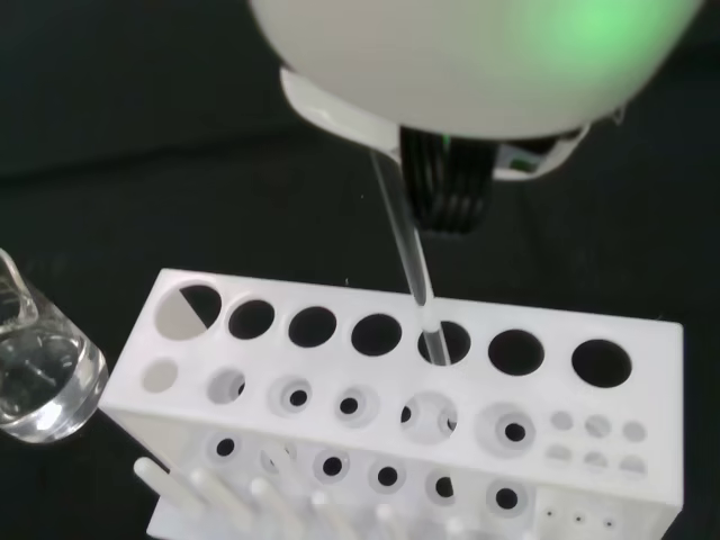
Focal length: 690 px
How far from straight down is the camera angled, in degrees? 36
